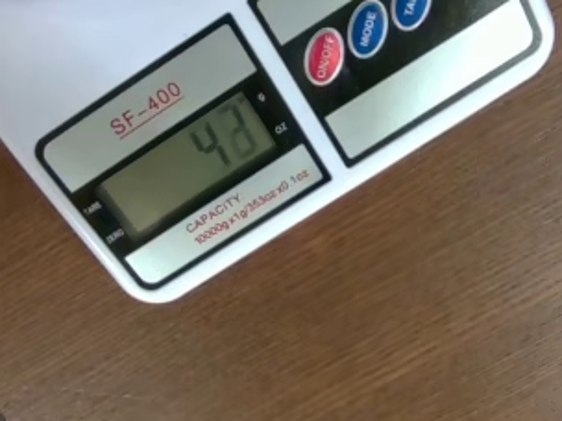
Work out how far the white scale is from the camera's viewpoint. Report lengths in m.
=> 0.167
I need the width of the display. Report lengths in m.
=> 0.019
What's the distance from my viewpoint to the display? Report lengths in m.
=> 0.176
